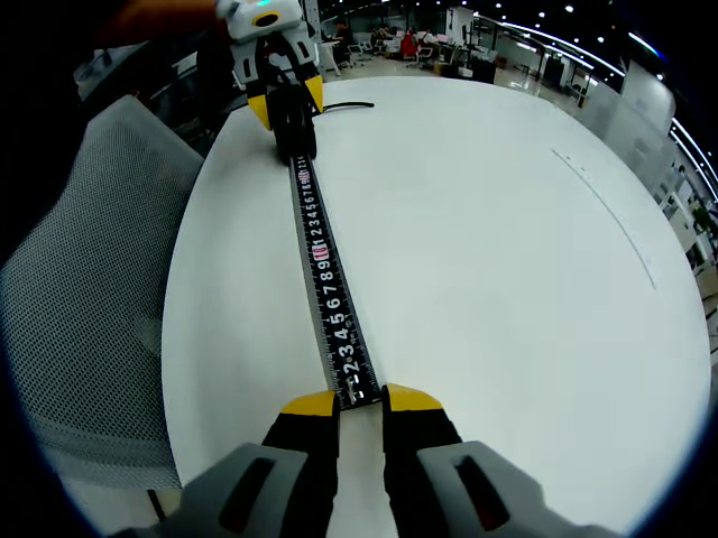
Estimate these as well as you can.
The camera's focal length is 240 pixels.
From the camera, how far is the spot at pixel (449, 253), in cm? 17.5
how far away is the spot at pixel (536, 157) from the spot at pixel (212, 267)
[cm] 44.7
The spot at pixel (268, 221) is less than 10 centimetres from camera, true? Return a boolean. False
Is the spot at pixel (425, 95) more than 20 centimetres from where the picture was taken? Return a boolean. True
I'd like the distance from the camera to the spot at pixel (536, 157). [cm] 26.1
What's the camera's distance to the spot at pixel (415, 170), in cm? 22.9
